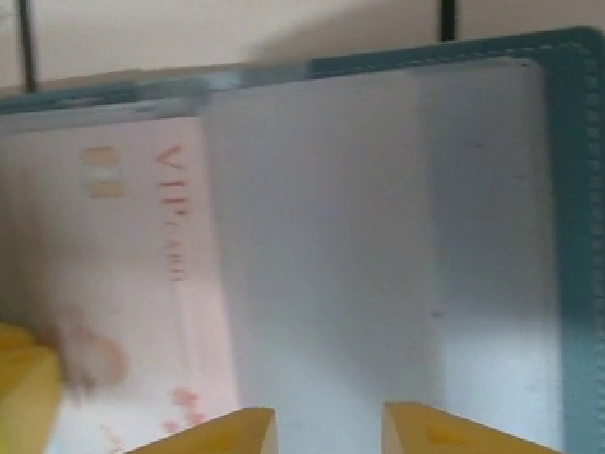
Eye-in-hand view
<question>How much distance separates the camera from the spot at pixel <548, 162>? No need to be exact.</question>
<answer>Estimated at 13 centimetres.</answer>
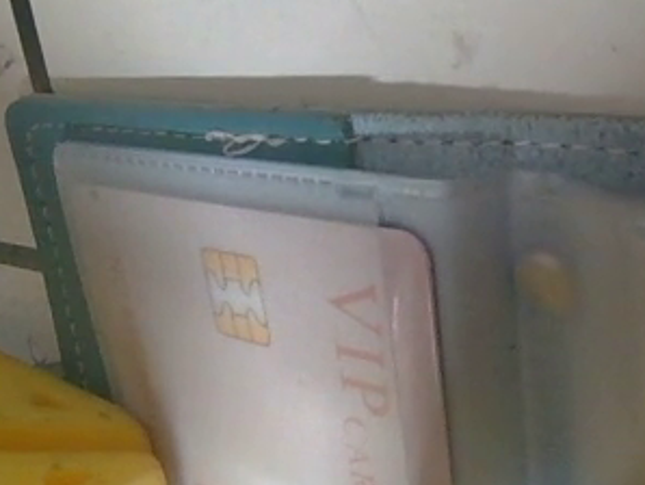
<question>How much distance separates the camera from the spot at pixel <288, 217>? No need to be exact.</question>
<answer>Estimated at 9 centimetres.</answer>
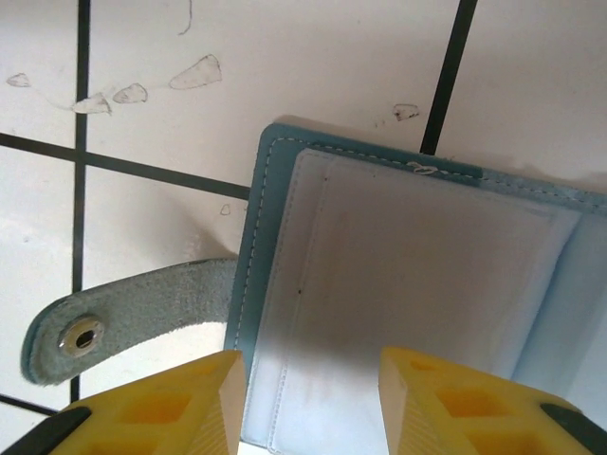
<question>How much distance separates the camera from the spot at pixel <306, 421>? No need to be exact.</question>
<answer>Estimated at 12 centimetres.</answer>
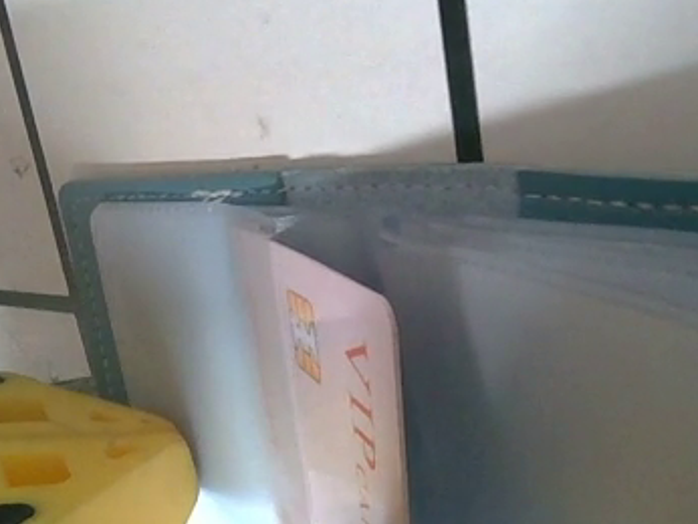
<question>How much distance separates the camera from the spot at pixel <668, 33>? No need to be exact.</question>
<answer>Estimated at 8 centimetres.</answer>
